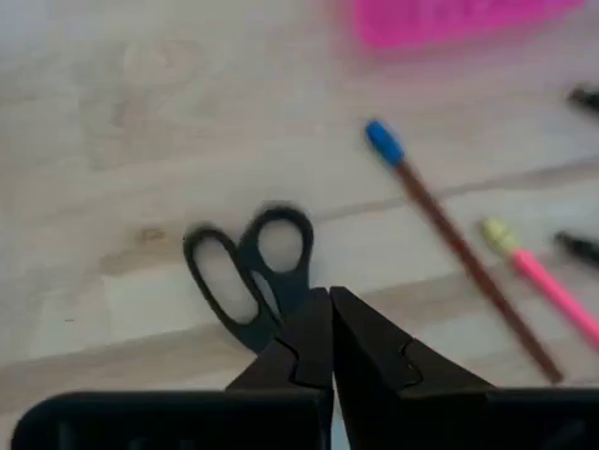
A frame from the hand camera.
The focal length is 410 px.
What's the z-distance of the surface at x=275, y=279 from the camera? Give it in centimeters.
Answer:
21.3 cm
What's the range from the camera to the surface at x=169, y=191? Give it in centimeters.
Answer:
22.4 cm
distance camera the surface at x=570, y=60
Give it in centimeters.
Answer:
24.5 cm
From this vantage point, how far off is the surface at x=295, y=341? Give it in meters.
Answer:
0.073 m
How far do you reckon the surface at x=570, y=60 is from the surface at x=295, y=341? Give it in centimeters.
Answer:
26.5 cm
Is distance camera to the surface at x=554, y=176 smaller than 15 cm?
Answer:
No
